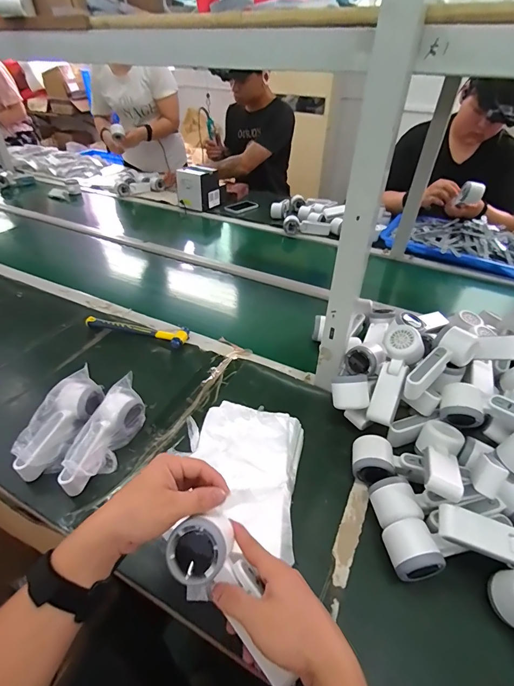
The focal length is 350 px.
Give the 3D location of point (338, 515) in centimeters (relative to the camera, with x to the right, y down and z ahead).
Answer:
(11.6, 24.3, 49.2)

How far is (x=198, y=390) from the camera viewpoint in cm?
66.5

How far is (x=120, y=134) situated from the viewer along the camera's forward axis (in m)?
1.533

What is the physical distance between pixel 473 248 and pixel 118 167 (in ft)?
5.725

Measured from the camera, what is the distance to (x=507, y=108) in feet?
3.707

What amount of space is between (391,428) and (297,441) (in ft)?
0.506

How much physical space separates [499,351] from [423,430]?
7.58 inches

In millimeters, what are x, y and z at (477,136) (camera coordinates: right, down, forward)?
(792, -740, 1249)

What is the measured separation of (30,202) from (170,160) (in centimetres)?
72.7

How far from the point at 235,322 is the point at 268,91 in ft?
4.781

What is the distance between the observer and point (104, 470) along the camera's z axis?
0.537 metres

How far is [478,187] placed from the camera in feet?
3.470

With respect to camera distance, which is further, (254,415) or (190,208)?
(190,208)

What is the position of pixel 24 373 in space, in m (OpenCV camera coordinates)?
(-0.468, 0.061, 0.700)

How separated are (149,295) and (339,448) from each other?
2.063 meters

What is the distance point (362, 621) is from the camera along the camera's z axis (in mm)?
399

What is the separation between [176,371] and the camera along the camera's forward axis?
2.338ft

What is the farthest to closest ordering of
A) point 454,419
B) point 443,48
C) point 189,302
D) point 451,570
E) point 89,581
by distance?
point 189,302
point 454,419
point 451,570
point 443,48
point 89,581

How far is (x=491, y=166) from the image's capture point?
1347mm

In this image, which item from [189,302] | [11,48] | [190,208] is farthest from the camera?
[189,302]

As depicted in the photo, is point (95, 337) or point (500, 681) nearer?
point (500, 681)

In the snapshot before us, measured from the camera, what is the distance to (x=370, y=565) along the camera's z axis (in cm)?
44.6

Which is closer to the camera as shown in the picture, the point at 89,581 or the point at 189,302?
the point at 89,581
